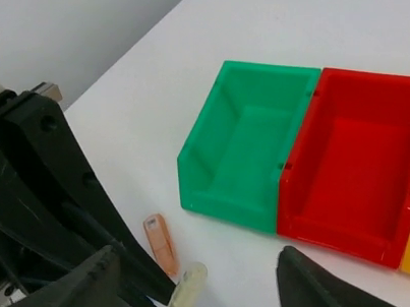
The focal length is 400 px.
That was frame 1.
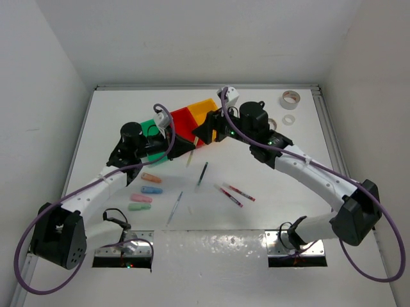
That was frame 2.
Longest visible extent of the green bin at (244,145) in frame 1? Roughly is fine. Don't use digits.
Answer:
eighteen centimetres
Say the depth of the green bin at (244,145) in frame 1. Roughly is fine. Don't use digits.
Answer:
fifty-one centimetres
